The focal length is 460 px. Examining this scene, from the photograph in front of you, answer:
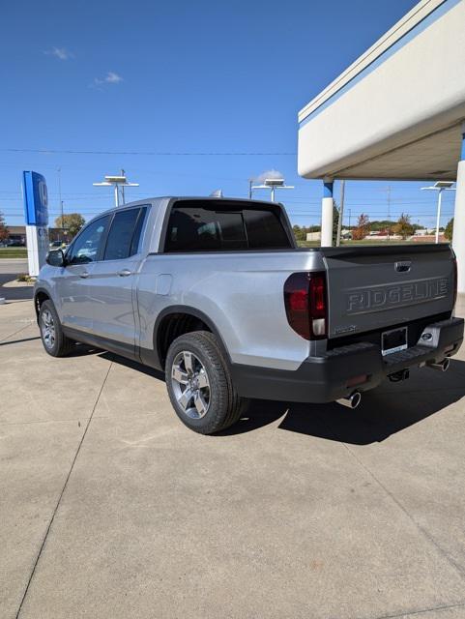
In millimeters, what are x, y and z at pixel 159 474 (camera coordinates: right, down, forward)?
(-478, 1086, 3033)

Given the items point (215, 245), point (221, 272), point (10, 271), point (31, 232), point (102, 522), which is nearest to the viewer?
point (102, 522)

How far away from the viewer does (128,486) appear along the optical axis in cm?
289

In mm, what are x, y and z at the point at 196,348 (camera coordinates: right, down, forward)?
(-266, 292, 3428)

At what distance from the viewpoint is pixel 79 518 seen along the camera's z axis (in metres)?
2.56

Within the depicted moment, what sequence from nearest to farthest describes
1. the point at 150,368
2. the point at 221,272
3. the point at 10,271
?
the point at 221,272, the point at 150,368, the point at 10,271

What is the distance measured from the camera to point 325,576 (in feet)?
6.93

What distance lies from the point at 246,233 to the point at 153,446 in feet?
7.54

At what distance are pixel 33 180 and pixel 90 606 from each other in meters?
17.8

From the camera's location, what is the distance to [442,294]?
375cm

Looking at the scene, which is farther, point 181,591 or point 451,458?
point 451,458

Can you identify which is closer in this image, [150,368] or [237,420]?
[237,420]

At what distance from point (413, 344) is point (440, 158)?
14497 millimetres

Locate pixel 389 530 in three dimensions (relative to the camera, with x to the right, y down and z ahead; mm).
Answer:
(832, 1173, 2445)

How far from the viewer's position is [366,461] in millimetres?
3189

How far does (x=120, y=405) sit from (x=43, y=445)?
90 centimetres

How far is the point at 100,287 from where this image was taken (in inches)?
188

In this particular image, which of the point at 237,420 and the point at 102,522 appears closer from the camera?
the point at 102,522

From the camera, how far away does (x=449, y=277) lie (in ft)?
12.6

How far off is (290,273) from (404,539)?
155 cm

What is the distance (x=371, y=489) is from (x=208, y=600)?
50.9 inches

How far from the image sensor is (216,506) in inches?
105

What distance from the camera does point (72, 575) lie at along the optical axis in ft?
6.99
